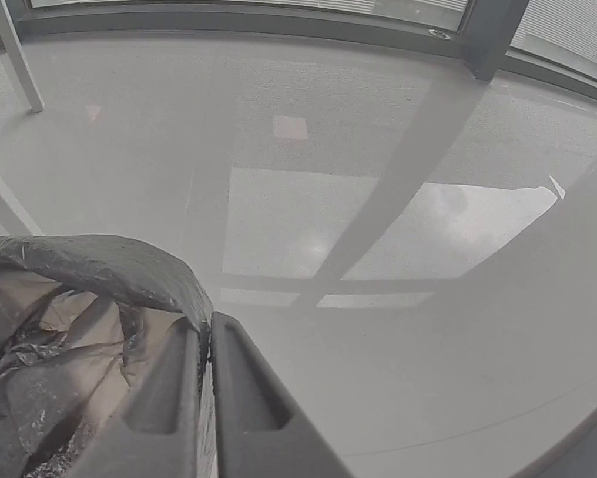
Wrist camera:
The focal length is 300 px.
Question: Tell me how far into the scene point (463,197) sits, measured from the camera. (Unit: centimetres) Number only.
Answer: 54.6

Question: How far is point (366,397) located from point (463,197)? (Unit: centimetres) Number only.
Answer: 37.8

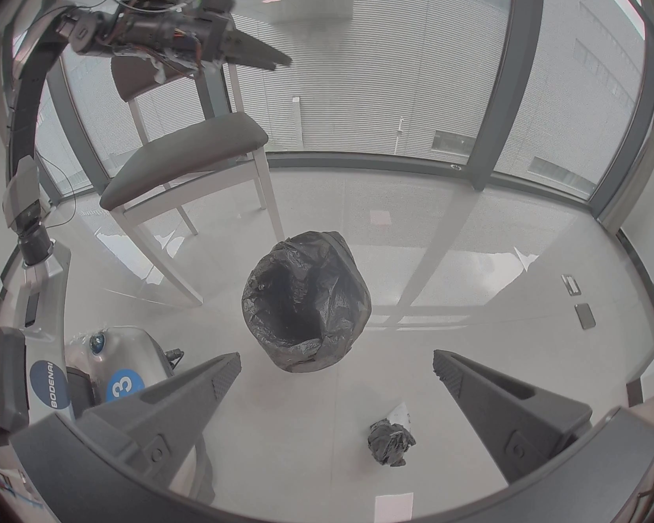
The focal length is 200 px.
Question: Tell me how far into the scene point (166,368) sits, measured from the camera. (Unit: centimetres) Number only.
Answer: 32.2

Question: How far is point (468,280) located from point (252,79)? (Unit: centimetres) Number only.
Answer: 135.6

